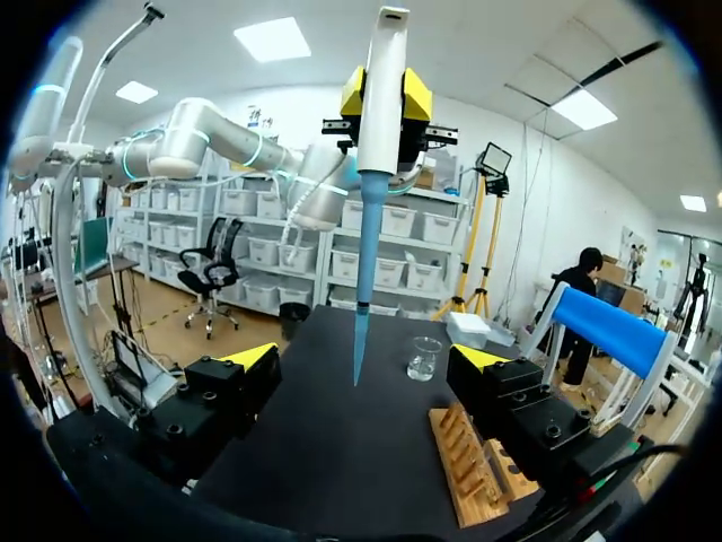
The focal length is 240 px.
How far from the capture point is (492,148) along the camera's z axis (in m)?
1.468

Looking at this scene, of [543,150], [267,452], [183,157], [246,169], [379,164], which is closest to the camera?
[379,164]

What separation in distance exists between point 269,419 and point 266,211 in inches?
76.26

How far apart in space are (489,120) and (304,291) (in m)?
2.756

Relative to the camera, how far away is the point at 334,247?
6.962 feet

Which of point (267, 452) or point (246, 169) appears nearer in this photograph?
point (267, 452)

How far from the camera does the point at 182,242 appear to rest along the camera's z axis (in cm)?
206.3

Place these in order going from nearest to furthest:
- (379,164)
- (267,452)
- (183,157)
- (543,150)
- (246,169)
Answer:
1. (379,164)
2. (267,452)
3. (183,157)
4. (246,169)
5. (543,150)

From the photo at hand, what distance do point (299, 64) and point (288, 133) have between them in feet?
2.723

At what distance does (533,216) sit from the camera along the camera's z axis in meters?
2.271

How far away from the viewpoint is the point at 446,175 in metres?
2.270

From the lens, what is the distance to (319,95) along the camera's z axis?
219.8 centimetres

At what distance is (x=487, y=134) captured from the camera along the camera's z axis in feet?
7.076

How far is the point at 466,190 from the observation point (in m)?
2.249

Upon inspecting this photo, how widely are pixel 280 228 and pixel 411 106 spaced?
2.450 m

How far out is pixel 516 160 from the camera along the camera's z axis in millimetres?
2177

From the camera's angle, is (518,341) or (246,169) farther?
(518,341)

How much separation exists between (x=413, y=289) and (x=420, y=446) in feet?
5.677

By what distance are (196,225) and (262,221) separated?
101.0 cm

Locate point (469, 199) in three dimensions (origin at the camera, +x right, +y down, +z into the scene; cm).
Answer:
(88.2, -54.4, 183.3)

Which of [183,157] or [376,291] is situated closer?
[183,157]

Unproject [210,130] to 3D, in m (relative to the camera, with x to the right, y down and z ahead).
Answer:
(-0.354, -0.303, 0.394)

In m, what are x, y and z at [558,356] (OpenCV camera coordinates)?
(1.349, 0.647, 1.155)
